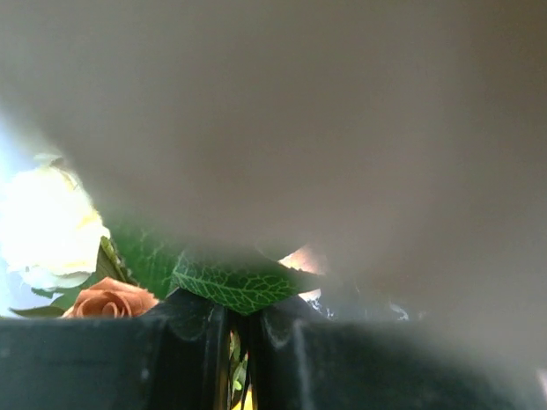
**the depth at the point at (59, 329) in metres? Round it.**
0.03m

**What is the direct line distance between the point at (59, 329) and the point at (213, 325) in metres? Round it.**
0.04m

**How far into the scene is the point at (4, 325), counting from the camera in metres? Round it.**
0.03m

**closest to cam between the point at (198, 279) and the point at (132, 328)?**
the point at (132, 328)

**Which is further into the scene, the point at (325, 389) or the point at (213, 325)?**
the point at (213, 325)

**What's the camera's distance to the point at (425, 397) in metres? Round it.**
0.03m

